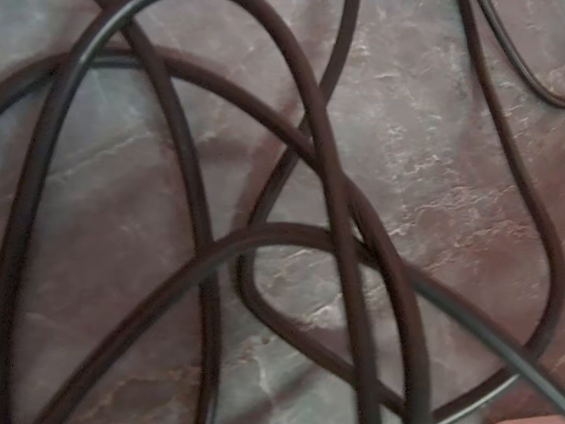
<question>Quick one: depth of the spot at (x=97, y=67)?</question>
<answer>Around 14 cm.</answer>
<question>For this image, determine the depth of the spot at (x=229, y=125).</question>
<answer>Depth: 15 cm.</answer>
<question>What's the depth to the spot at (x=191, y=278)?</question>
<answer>Depth: 13 cm.</answer>
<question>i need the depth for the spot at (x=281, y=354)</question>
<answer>That's 14 cm.</answer>
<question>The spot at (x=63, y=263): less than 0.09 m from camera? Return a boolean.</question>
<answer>false</answer>
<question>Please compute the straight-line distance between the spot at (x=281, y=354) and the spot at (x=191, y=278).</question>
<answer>Roughly 4 cm.</answer>
